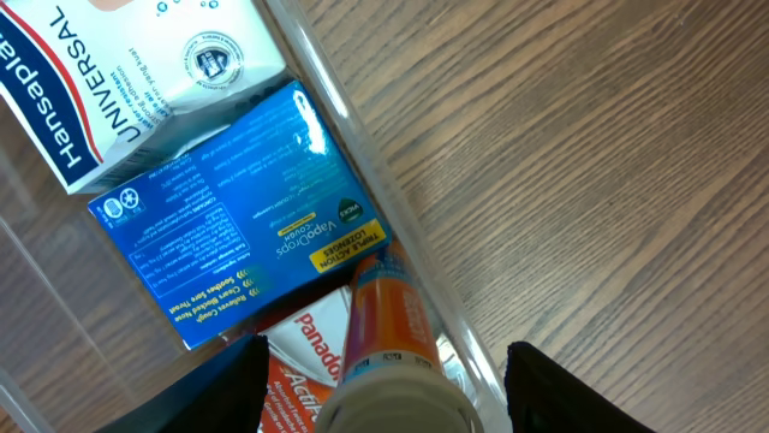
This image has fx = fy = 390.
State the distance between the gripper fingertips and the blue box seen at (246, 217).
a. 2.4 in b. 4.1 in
b. 4.1 in

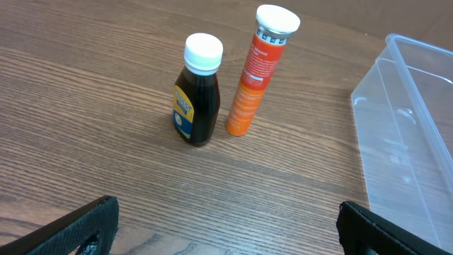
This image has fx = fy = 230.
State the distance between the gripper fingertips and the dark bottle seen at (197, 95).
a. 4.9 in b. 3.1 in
a. 4.9 in

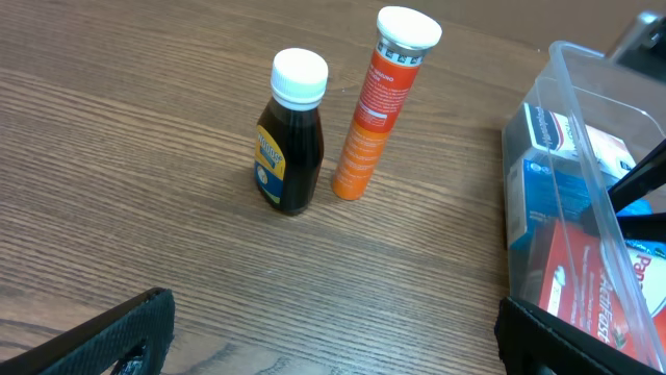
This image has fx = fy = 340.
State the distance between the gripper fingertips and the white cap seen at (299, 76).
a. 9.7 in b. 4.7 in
b. 4.7 in

